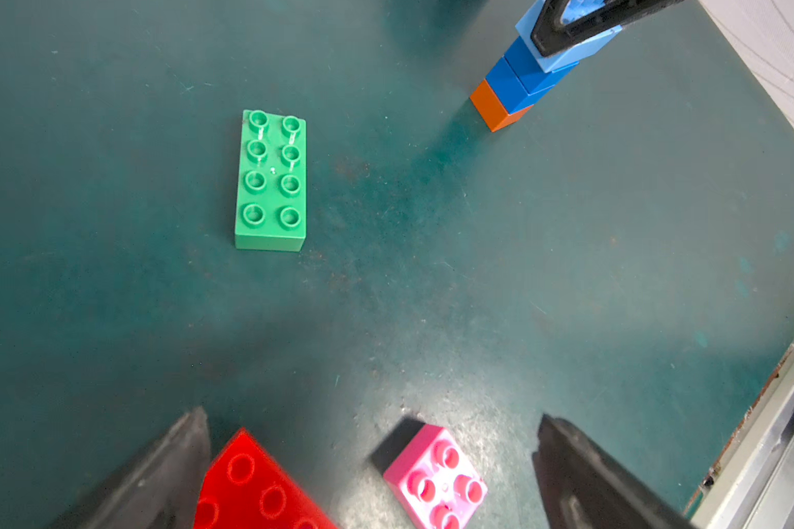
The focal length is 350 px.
Operator: Would pushing the long green brick at pixel (269, 220) away from the blue block at pixel (534, 79) send it rightward in this image?
A) yes B) no
Robot: B) no
Operator: Starting from the centre of the picture, which direction leads away from the blue block at pixel (534, 79), left or right?
A) left B) right
Robot: A) left
Operator: Ranked by vertical place in the image, with rank 1 nearest the top edge, which of the small pink brick at pixel (434, 480) or the blue block at pixel (534, 79) has the lower-numbered rank?
A) the small pink brick B) the blue block
Robot: B) the blue block
Operator: When laying out callouts, which side of the long green brick at pixel (269, 220), left or right, is nearer the gripper?
A) left B) right
Robot: B) right
